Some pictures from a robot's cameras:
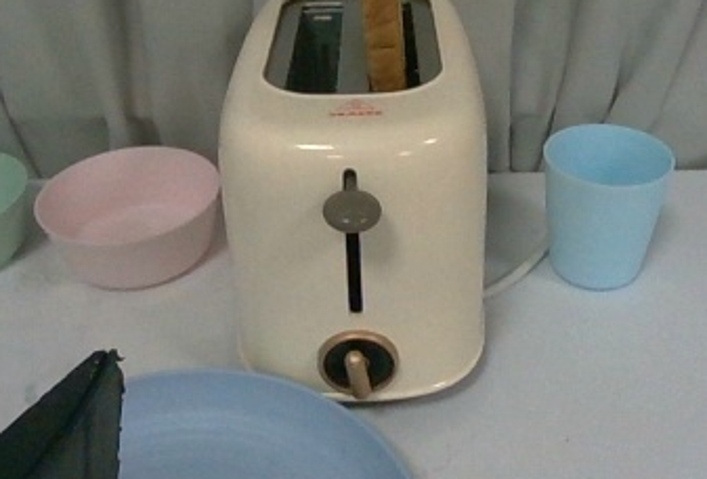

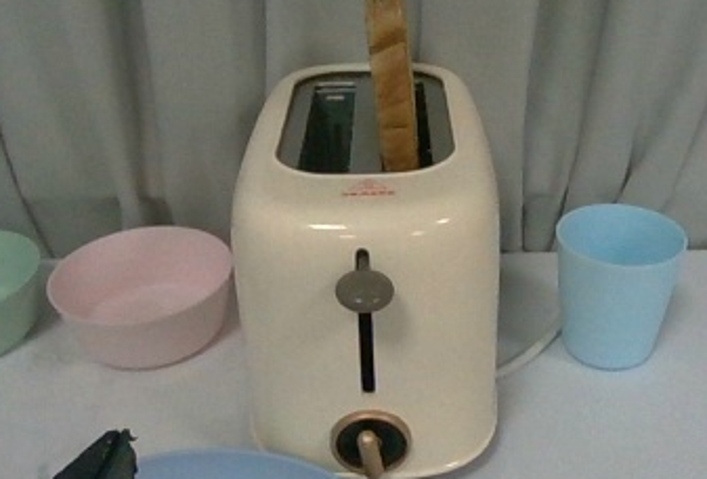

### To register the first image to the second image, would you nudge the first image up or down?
Down

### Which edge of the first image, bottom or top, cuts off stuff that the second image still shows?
Top

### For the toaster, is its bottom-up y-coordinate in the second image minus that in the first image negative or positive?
Negative

